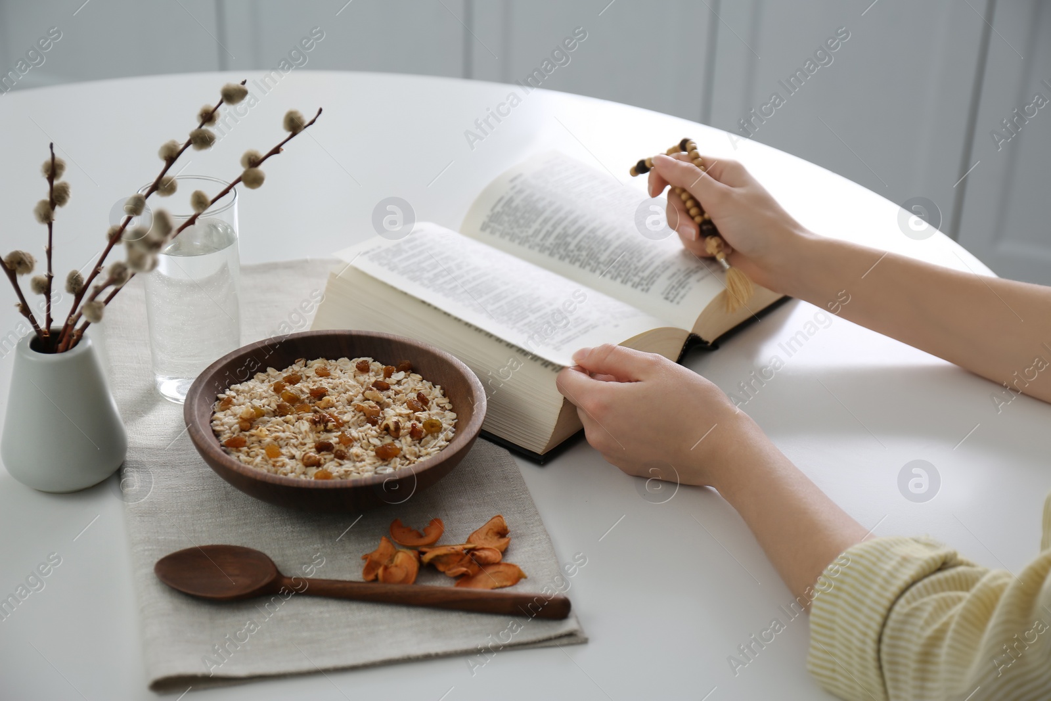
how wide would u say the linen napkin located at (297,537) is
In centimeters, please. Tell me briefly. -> Somewhere near 31.9 cm.
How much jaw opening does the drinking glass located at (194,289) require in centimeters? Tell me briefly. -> Approximately 6.2 cm.
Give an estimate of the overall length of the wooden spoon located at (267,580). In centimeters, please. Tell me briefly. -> I'd say 23.9 cm.
